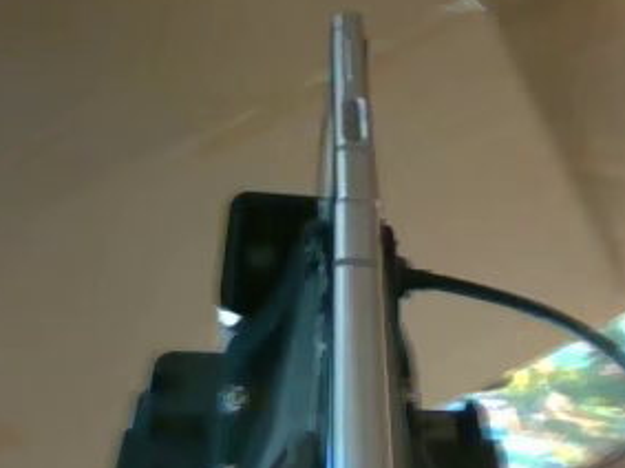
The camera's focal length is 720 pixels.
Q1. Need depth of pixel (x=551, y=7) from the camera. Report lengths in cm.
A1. 61.3 cm

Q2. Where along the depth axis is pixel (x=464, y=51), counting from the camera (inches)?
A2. 30.9 in

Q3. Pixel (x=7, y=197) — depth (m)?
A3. 0.824 m

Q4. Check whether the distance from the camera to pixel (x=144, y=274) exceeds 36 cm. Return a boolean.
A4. true

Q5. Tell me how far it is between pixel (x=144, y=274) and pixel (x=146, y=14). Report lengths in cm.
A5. 28.9 cm

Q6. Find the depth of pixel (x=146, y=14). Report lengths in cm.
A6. 78.7 cm

